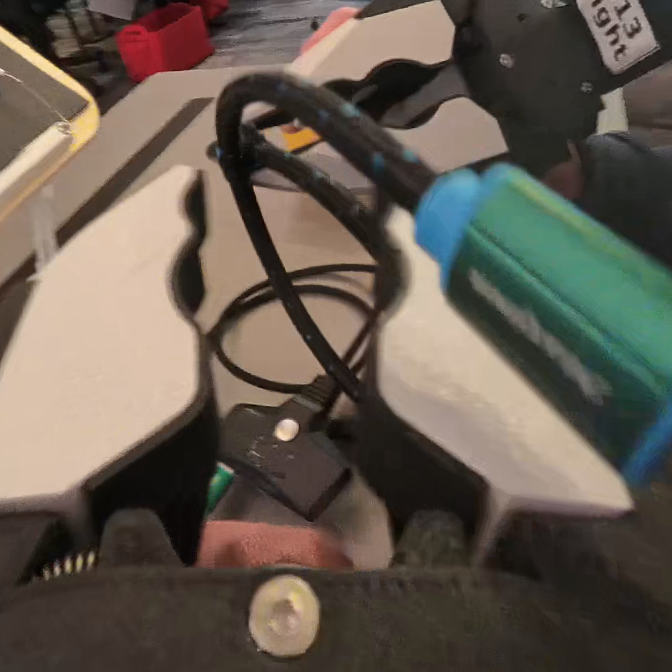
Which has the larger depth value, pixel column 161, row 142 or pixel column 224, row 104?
pixel column 161, row 142
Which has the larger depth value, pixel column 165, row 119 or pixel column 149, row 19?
pixel column 149, row 19
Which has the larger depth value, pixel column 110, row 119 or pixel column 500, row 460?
pixel column 110, row 119
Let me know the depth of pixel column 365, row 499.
approx. 38.9 centimetres
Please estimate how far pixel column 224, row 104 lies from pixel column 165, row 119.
approx. 78.4 centimetres
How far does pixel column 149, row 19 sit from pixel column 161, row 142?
approx. 260.1 centimetres
